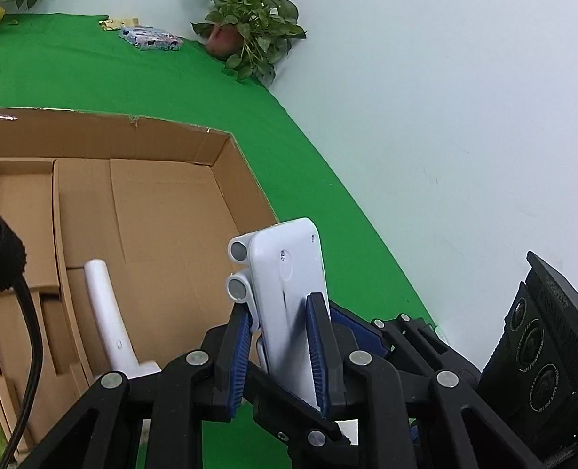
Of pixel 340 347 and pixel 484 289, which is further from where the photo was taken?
pixel 484 289

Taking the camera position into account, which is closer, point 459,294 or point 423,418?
point 423,418

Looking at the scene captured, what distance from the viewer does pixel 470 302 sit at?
2.114 ft

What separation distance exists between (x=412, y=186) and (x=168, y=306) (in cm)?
68.5

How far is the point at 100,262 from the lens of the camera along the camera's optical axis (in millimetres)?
257

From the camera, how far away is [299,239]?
13.1 cm

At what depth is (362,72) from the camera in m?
0.813

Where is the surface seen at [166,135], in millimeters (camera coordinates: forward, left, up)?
(425, 201, 162)

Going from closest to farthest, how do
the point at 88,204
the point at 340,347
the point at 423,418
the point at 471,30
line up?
1. the point at 423,418
2. the point at 340,347
3. the point at 88,204
4. the point at 471,30

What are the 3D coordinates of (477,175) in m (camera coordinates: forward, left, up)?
(0.616, -0.484, 0.144)

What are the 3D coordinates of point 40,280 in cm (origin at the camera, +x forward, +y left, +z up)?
(19.7, 23.5, -4.8)

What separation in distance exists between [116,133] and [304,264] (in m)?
0.395

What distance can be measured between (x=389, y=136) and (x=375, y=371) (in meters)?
0.822

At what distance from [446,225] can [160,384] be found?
2.529ft

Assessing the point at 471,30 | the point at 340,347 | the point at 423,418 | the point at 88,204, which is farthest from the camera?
the point at 471,30

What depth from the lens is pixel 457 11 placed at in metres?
0.559

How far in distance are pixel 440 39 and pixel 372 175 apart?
1.600ft

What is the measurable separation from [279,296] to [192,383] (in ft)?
0.178

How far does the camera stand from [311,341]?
0.330 feet

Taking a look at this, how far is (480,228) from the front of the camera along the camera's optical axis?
0.622 meters

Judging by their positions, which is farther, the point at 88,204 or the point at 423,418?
the point at 88,204

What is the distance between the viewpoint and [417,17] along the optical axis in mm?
650

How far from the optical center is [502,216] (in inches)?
22.75
